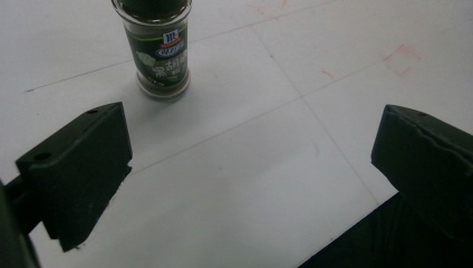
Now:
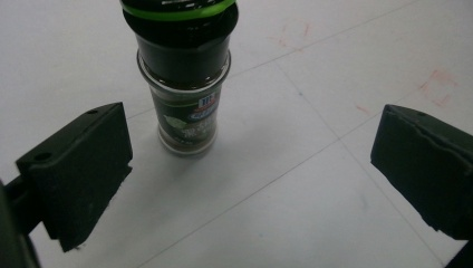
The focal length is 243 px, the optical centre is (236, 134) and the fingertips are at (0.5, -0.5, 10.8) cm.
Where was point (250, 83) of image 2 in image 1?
[226, 43]
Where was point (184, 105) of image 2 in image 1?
[151, 39]
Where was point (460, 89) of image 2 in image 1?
[422, 63]
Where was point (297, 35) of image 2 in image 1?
[275, 4]
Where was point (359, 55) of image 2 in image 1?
[332, 26]
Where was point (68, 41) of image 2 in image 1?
out of view
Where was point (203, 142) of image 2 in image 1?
[174, 86]
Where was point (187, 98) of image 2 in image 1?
[153, 31]
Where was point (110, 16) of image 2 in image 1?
out of view
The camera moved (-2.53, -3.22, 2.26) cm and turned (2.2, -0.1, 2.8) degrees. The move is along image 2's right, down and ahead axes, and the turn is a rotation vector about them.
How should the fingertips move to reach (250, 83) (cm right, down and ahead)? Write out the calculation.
Same point in image 1: (226, 43)
Lens distortion: small
With the camera's turn undone = (226, 43) rotated by (-2.2, 0.1, -2.8) degrees = (222, 54)
Shift in y = 54 − 83 = -29 px
Pixels from centre = 54 − 134 = -80 px
Depth = (focal length × move down − pixels from centre × move ahead) / shift = (243 × (-3.22) − (-80) × 2.26) / (-29) = (-782.46 − (-180.8)) / (-29) = -601.66 / (-29) = 20.7 cm
Right of the camera = (x − centre x) × depth / focal length = (250 − 236) × 20.7 / 243 = 1.2 cm
Down from the camera = (y − centre y) × depth / focal length = (83 − 134) × 20.7 / 243 = -4.3 cm
Offset = (right, down, depth) − fingertips = (1.2, -4.3, 20.7) − (0.5, -0.5, 10.8) = (0.7, -3.8, 9.9) cm
Between the fingers? no
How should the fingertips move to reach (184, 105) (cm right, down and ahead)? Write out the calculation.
Same point in image 1: (151, 39)
Lens distortion: small
With the camera's turn undone = (151, 39) rotated by (-2.2, 0.1, -2.8) degrees = (148, 54)
Shift in y = 54 − 105 = -51 px
Pixels from centre = 54 − 134 = -80 px
Depth = (focal length × move down − pixels from centre × move ahead) / shift = (243 × (-3.22) − (-80) × 2.26) / (-51) = (-782.46 − (-180.8)) / (-51) = -601.66 / (-51) = 11.8 cm
Right of the camera = (x − centre x) × depth / focal length = (184 − 236) × 11.8 / 243 = -2.5 cm
Down from the camera = (y − centre y) × depth / focal length = (105 − 134) × 11.8 / 243 = -1.4 cm
Offset = (right, down, depth) − fingertips = (-2.5, -1.4, 11.8) − (0.5, -0.5, 10.8) = (-3.0, -0.9, 1.0) cm
Between the fingers? maybe
